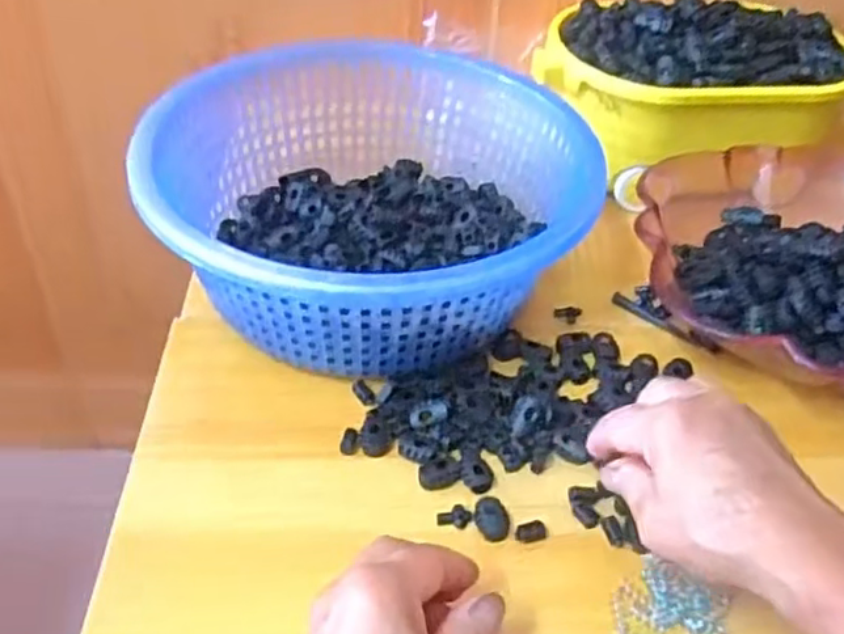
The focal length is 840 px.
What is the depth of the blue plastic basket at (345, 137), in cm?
53.6
